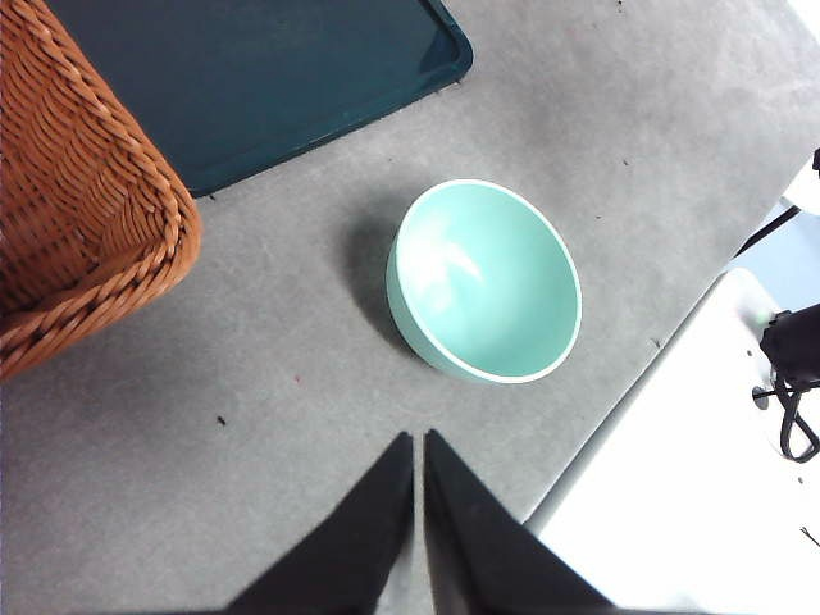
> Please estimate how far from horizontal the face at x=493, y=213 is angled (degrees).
62 deg
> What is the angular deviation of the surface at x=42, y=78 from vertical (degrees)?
26 deg
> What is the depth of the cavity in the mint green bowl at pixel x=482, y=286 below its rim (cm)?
5.4 centimeters
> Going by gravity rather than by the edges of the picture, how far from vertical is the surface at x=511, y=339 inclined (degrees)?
27 deg
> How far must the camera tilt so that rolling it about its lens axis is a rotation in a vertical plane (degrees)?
58 deg
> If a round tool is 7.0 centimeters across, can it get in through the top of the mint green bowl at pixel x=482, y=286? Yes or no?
yes
